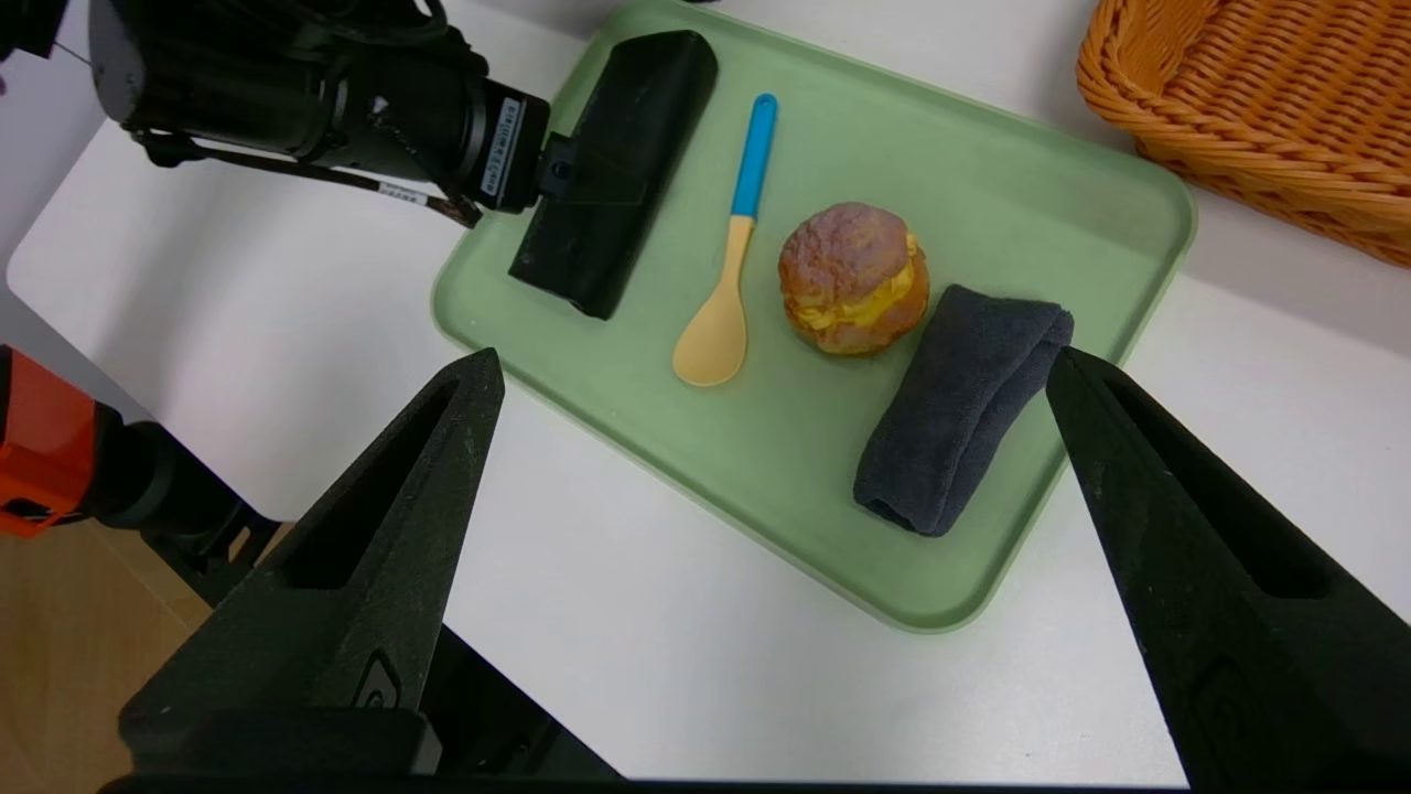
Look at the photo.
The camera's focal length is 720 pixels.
What is the distance between the camera and the yellow spoon, in cm? Round it.
=> 41 cm
How much jaw opening does the bun require, in cm? Round it.
=> 7 cm
how far away is the yellow spoon @ <712, 343> from the blue handle @ <766, 106>
[cm] Round it.
=> 15 cm
